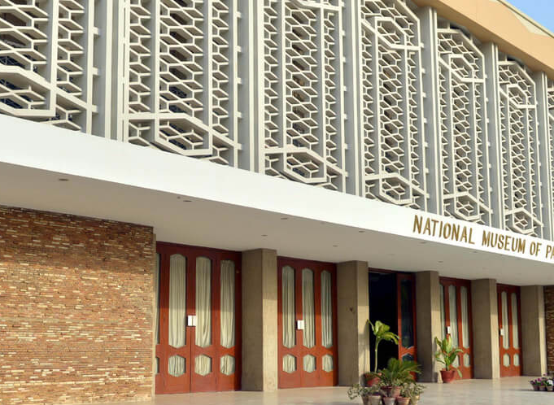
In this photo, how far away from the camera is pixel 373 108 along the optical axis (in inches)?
667

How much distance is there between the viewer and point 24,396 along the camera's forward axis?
39.5 ft

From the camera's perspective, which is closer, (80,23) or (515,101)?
(80,23)

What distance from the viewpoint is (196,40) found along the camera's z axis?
1370 centimetres

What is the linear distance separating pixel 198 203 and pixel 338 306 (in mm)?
8113

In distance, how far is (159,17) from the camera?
42.7 feet

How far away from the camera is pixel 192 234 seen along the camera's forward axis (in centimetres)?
1501

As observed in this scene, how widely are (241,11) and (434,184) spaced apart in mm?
6227

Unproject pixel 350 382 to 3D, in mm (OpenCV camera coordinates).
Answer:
(1689, 4155, 18687)

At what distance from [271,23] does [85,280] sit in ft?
19.0

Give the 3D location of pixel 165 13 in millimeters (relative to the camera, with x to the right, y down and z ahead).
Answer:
(-1806, -3072, 13336)

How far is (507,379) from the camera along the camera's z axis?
2295cm

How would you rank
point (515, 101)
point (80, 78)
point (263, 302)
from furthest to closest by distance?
point (515, 101) → point (263, 302) → point (80, 78)

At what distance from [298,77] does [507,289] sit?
41.6ft

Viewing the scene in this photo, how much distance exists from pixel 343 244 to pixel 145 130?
537 centimetres

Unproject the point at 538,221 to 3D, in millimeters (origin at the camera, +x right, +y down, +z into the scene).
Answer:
(7020, 514, 21573)

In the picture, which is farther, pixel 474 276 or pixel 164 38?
pixel 474 276

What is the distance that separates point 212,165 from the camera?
1141cm

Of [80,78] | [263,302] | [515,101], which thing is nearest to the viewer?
[80,78]

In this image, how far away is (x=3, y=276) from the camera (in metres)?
11.9

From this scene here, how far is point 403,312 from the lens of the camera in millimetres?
21164

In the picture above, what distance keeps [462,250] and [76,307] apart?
332 inches

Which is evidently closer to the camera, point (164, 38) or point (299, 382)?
point (164, 38)
